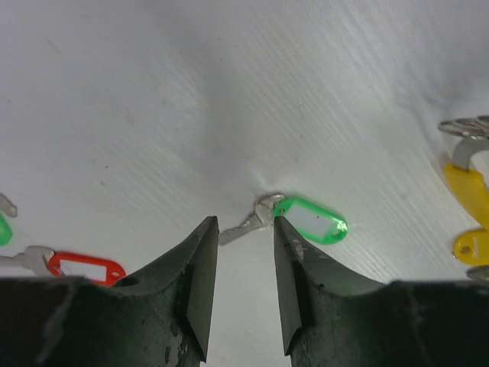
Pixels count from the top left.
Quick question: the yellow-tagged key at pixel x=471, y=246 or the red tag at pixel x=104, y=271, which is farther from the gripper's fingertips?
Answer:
yellow-tagged key
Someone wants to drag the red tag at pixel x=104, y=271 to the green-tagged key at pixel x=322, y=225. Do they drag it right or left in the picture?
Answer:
right
